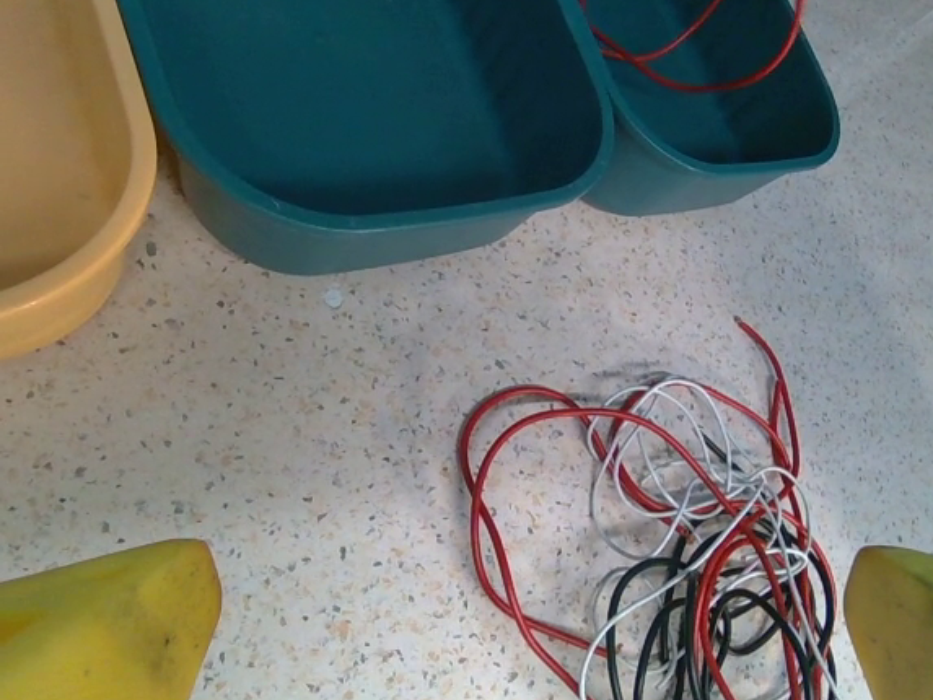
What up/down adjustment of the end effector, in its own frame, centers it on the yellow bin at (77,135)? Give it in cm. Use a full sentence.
The up/down offset of the yellow bin at (77,135) from the tool axis, in the gripper's own frame, is 3.9 centimeters up.
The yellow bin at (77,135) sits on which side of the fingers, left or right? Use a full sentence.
To center on the yellow bin at (77,135), the arm must translate left.
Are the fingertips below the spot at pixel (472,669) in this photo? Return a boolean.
False.
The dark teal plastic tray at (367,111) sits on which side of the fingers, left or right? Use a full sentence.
To center on the dark teal plastic tray at (367,111), the arm must translate left.
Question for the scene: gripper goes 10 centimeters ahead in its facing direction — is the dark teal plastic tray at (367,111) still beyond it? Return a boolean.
true
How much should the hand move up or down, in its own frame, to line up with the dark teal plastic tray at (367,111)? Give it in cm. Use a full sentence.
The up/down offset of the dark teal plastic tray at (367,111) from the tool axis, in gripper coordinates, is 3.9 centimeters up.
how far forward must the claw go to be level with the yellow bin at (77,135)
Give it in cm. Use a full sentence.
In the gripper's forward direction, the gap from the tips to the yellow bin at (77,135) measures 15.4 centimeters.
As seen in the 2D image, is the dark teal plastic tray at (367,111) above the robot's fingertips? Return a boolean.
True.
